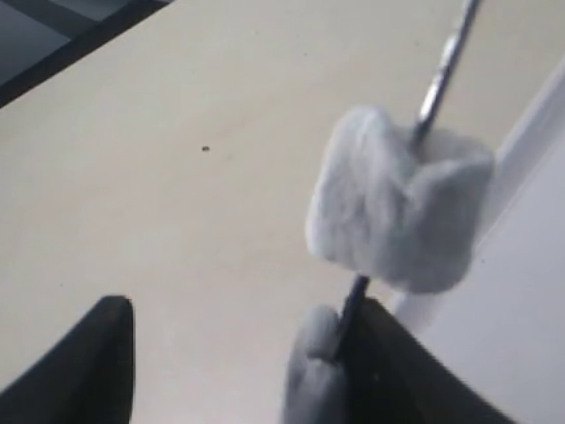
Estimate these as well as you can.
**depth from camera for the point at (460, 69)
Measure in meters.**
0.365m

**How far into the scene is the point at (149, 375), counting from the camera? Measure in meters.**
0.444m

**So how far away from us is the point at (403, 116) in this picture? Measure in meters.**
0.378m

